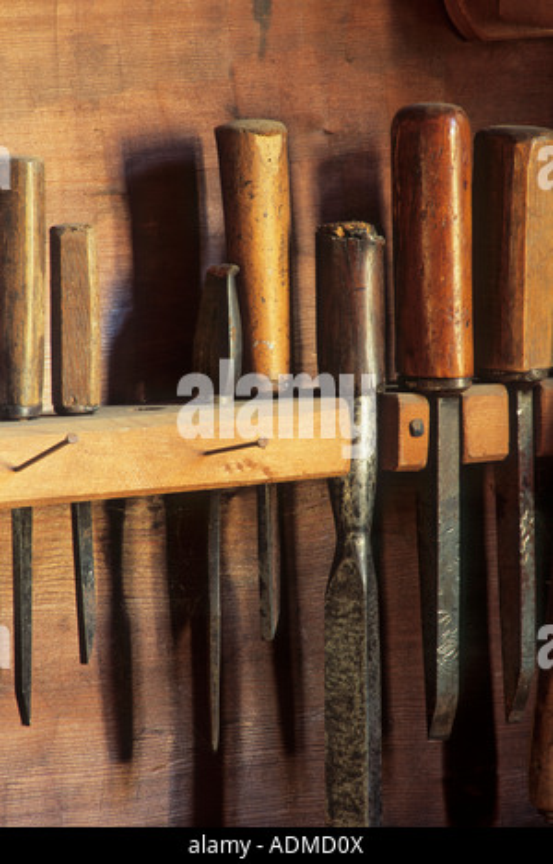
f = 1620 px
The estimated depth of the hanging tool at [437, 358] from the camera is 30.1 inches.
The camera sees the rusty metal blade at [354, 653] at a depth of 30.0 inches.
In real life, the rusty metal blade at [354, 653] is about 8.0 inches long.
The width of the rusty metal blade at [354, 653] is 1.0 inches.
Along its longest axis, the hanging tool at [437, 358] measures 11.7 inches.
